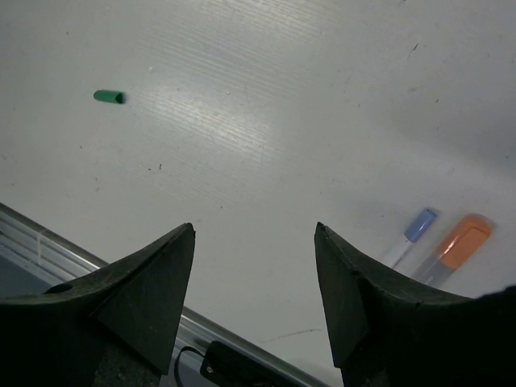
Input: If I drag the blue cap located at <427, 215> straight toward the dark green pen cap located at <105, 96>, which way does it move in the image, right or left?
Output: Left
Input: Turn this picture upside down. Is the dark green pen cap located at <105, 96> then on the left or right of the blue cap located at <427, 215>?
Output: Right
